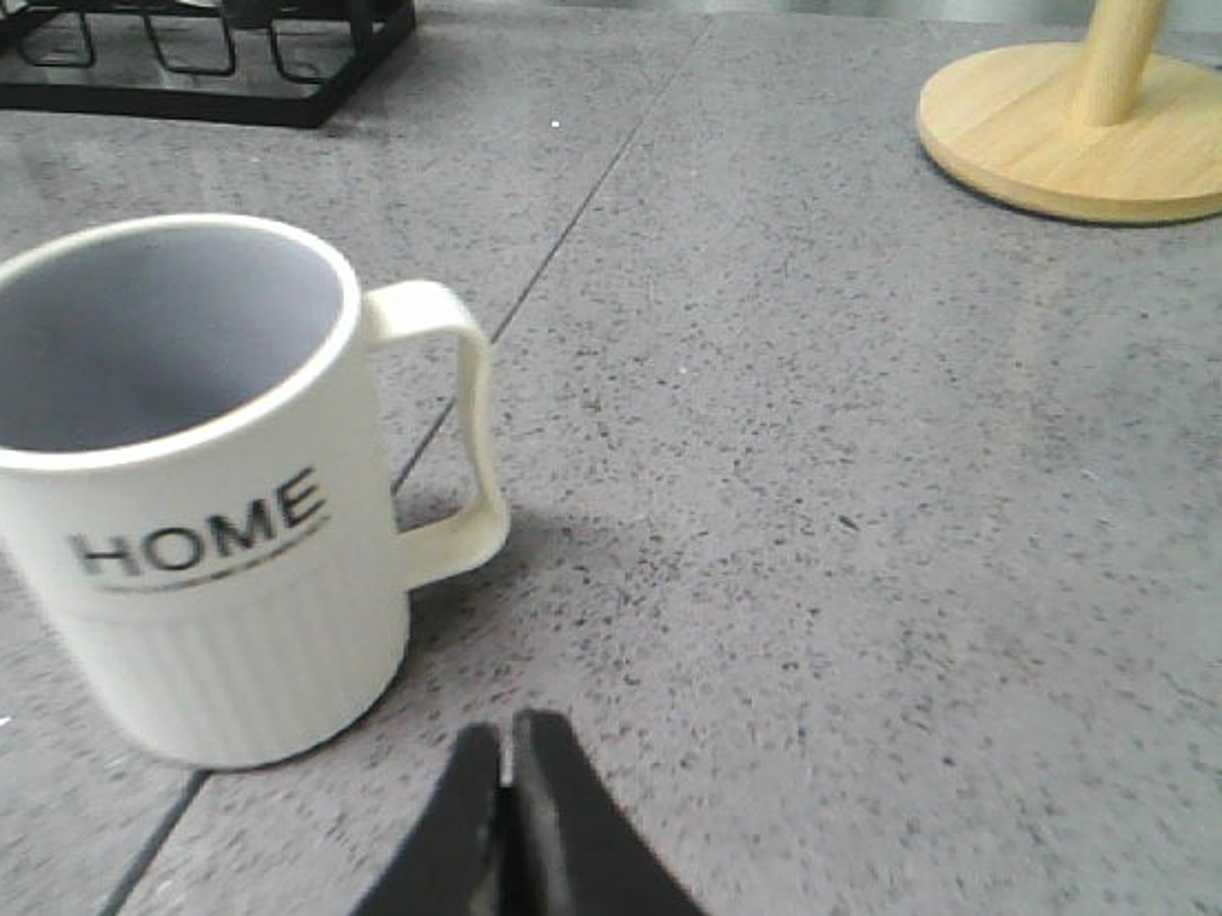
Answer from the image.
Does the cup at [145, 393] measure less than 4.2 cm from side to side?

No.

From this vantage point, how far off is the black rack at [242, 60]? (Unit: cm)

55.1 cm.

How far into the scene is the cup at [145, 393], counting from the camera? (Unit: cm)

23.4 cm.

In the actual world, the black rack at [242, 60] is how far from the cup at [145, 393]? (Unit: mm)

378 mm.

